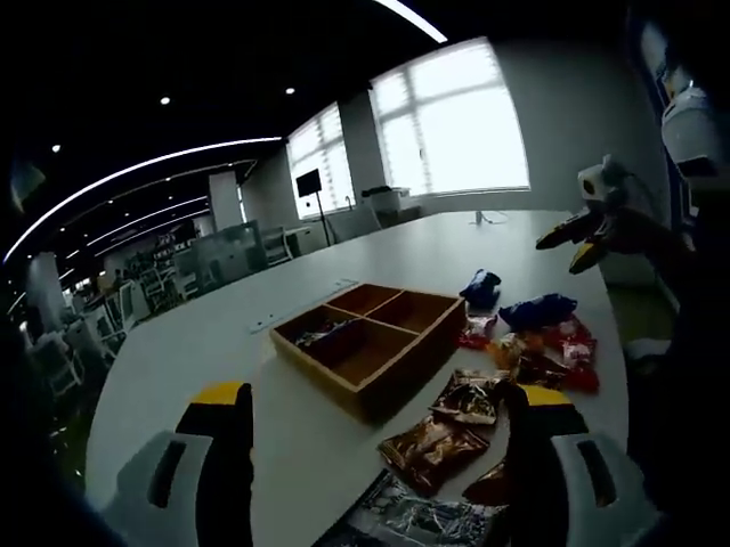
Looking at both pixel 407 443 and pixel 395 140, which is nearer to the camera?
pixel 407 443

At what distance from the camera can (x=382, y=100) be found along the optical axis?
2461mm

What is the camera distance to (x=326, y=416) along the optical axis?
21.2cm

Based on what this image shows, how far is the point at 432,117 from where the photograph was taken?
7.166 feet

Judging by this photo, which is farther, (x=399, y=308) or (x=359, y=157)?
(x=359, y=157)

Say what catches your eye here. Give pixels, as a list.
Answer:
- wooden four-compartment tray [376,362]
- silver packet [412,520]

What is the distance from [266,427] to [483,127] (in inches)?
104.43

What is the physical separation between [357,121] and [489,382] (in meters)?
3.430

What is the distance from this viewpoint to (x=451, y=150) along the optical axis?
2235 millimetres

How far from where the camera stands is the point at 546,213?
1257mm

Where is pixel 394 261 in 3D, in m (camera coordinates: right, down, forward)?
(0.050, -0.048, 0.742)

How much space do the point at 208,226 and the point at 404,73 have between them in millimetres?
5500

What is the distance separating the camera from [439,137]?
7.352ft

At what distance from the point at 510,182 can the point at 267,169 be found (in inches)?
194.04

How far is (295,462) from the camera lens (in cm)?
15.6

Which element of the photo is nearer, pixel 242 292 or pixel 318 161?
pixel 242 292

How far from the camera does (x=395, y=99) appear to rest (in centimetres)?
235.1

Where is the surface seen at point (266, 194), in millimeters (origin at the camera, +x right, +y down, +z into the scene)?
(-2634, -1956, 4971)
